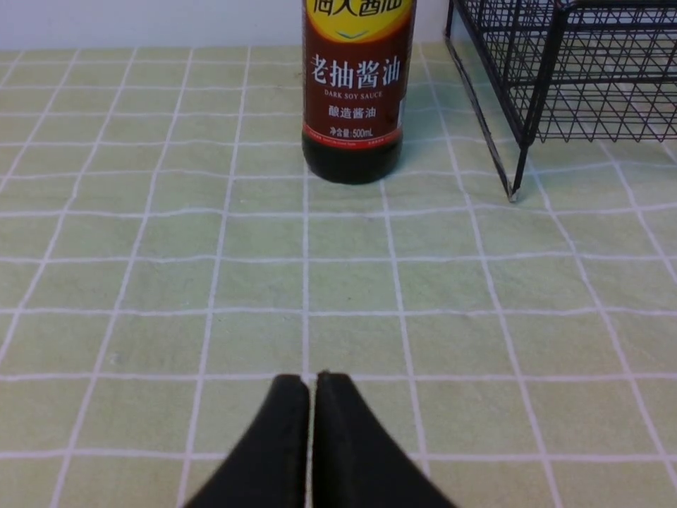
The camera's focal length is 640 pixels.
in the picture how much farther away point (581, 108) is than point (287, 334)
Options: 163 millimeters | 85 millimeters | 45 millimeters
163 millimeters
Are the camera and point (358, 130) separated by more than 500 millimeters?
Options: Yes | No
No
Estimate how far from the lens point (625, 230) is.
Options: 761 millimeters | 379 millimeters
379 millimeters
